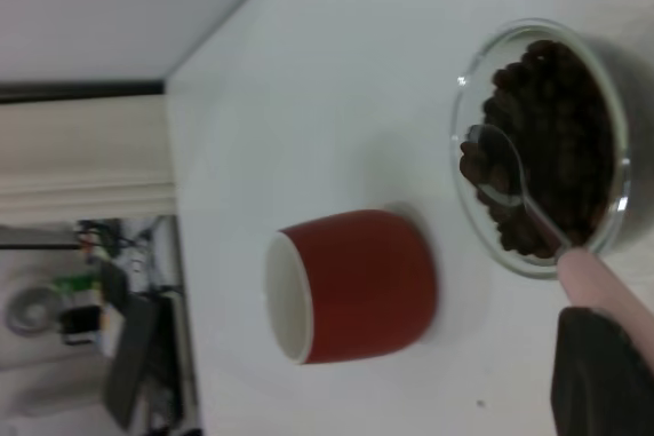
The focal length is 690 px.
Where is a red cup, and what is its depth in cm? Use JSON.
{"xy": [349, 278], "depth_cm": 39.8}
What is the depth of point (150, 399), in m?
1.565
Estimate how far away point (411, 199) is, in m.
0.453
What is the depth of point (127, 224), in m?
1.778
